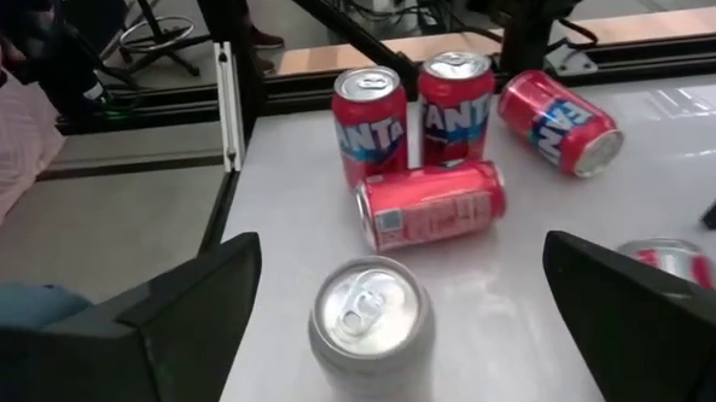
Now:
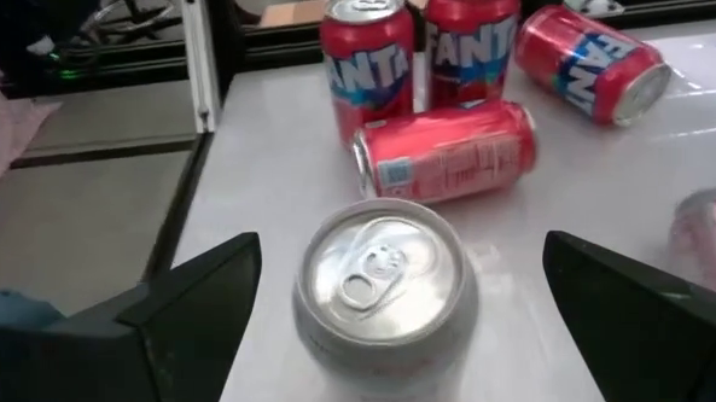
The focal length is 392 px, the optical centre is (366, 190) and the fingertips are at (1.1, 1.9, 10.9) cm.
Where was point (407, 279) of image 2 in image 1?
[386, 315]
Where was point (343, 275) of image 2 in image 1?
[343, 311]
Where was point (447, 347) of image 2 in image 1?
[412, 359]
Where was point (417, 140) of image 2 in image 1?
[407, 194]
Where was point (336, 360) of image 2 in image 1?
[337, 367]
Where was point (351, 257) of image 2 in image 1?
[349, 298]
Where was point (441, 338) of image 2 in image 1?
[407, 354]
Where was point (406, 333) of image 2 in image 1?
[384, 351]
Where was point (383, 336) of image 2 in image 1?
[369, 352]
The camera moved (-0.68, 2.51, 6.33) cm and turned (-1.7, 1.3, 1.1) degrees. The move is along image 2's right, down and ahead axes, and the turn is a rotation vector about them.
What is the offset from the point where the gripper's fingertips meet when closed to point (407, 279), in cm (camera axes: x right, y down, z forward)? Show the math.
In image 1: (386, 315)
Lens distortion: small
With the camera's turn undone = (386, 315) rotated by (1.7, -1.3, -1.1) degrees = (379, 302)
Disparity in x = 379 - 407 = -28 px
Pixels from centre = 379 - 366 = 13 px
Depth = (focal length · move right - pixels from centre · move ahead) / disparity = (392 · (-0.68) - 13 · 6.33) / (-28) = (-266.56 - 82.29) / (-28) = -348.85 / (-28) = 12.5 cm
Right of the camera = (x - centre x) · depth / focal length = (407 - 366) · 12.5 / 392 = 1.3 cm
Down from the camera = (y - centre y) · depth / focal length = (279 - 190) · 12.5 / 392 = 2.8 cm
Offset = (right, down, depth) - fingertips = (1.3, 2.8, 12.5) - (1.1, 1.9, 10.9) = (0.2, 0.9, 1.6) cm
If I closed now, would that point be between the fingertips? maybe
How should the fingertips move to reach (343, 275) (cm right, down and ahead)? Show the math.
In image 1: (343, 311)
Lens distortion: small
With the camera's turn undone = (343, 311) rotated by (1.7, -1.3, -1.1) degrees = (337, 299)
Disparity in y = 299 - 275 = 24 px
Pixels from centre = 299 - 190 = 109 px
Depth = (focal length · move down - pixels from centre · move ahead) / disparity = (392 · 2.51 - 109 · 6.33) / 24 = (983.92 - 689.97) / 24 = 293.95 / 24 = 12.2 cm
Right of the camera = (x - centre x) · depth / focal length = (343 - 366) · 12.2 / 392 = -0.7 cm
Down from the camera = (y - centre y) · depth / focal length = (275 - 190) · 12.2 / 392 = 2.6 cm
Offset = (right, down, depth) - fingertips = (-0.7, 2.6, 12.2) - (1.1, 1.9, 10.9) = (-1.8, 0.7, 1.3) cm
If I closed now, would that point be between the fingertips? maybe
